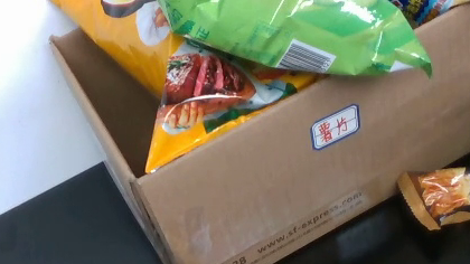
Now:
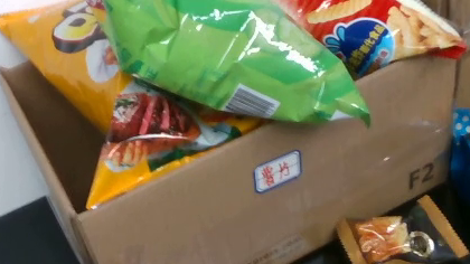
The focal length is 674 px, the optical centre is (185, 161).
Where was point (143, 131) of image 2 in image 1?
[198, 92]
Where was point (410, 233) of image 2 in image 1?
out of view
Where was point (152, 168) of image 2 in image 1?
[208, 129]
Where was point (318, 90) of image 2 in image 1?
[375, 40]
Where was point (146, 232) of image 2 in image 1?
[204, 193]
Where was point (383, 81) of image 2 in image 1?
[443, 27]
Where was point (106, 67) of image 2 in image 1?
[157, 30]
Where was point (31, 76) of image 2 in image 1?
[83, 43]
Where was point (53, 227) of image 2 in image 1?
[111, 193]
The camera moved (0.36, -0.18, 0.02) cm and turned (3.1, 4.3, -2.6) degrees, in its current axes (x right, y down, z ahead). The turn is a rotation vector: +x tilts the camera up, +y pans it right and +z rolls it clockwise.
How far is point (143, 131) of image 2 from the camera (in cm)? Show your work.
Match in image 1: (198, 92)
Lens distortion: small
With the camera's turn undone = (198, 92) rotated by (-3.1, -4.3, 2.6) degrees = (150, 128)
Parallax in x = 150 − 143 = 7 px, too small to triangulate
Estimated depth ≈ 43.3 cm
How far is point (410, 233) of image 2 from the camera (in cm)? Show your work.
Match in image 1: out of view, so can't triangulate
Estimated depth ≈ 52.7 cm
